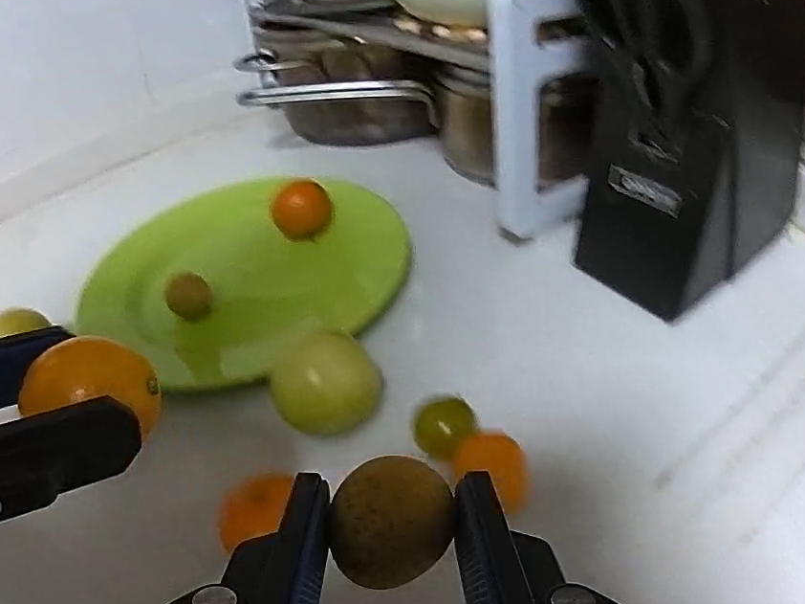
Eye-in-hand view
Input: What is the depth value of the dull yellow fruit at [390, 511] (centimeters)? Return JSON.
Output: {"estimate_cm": 10.9}
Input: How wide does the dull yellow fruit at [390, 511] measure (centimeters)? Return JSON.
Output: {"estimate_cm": 2.7}
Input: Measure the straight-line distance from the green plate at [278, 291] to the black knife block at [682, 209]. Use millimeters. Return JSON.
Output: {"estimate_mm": 237}
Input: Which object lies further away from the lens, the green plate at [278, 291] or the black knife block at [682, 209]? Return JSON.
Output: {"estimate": "green plate"}
